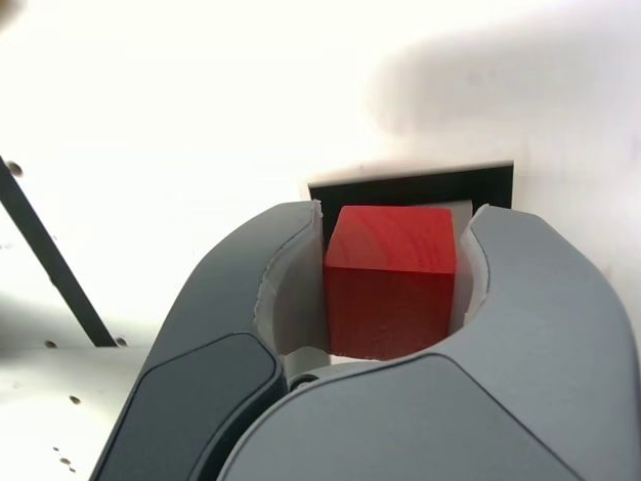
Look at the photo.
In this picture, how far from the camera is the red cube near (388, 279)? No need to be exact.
115 millimetres
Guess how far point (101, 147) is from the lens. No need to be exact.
210 millimetres
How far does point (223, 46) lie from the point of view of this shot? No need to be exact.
175 millimetres
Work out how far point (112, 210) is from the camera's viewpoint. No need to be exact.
230 millimetres
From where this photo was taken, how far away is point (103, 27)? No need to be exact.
178 millimetres
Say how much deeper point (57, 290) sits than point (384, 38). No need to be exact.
107 millimetres
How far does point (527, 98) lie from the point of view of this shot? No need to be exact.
168 millimetres
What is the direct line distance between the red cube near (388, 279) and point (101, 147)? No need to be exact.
176 millimetres
